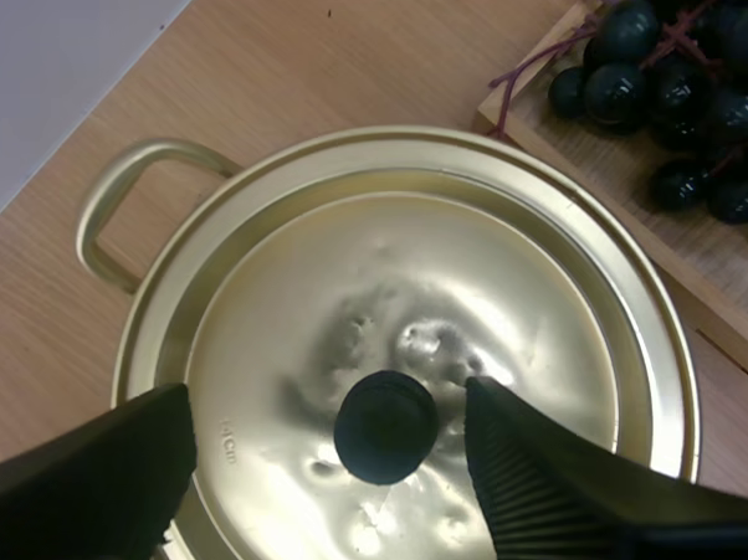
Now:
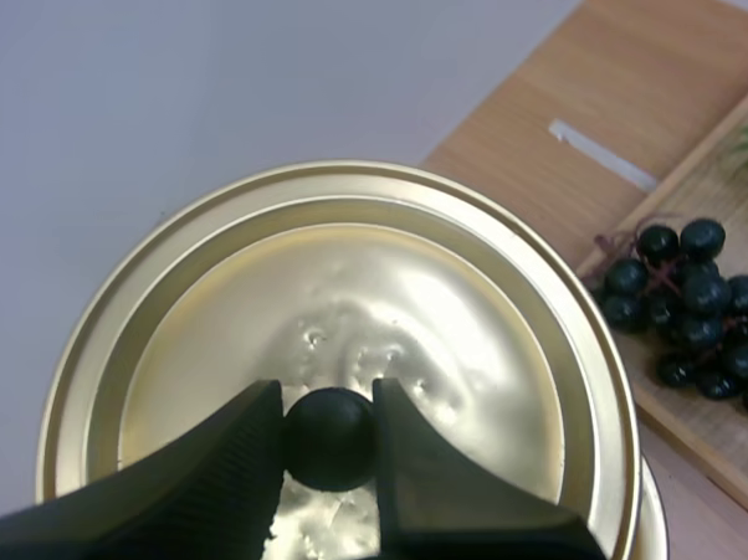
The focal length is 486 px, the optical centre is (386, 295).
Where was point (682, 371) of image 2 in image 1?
[690, 185]
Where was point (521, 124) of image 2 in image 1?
out of view
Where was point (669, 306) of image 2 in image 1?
[689, 78]
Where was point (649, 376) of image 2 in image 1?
[635, 199]
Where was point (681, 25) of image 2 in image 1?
out of view
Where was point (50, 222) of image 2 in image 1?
out of view
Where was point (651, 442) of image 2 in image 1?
hidden
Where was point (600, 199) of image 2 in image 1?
out of view
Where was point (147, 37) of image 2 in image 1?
out of view
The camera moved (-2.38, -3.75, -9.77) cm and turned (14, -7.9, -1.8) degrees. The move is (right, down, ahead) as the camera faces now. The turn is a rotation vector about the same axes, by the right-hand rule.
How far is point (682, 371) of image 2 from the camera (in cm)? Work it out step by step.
Match in image 1: (690, 185)
Lens distortion: small
Corrected for the turn = (690, 185) rotated by (-14, 7.9, 1.8) degrees = (785, 312)
Shift in x = 785 - 682 = 103 px
Pixels from centre = 785 - 386 = 399 px
Depth = (focal length · move right - pixels from centre · move ahead) / shift = (486 · (-2.38) - 399 · (-9.77)) / 103 = (-1156.68 - (-3898.23)) / 103 = 2741.55 / 103 = 26.6 cm
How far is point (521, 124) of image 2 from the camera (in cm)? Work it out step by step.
Match in image 1: out of view, so can't triangulate
Depth by eye ≈ 37.0 cm
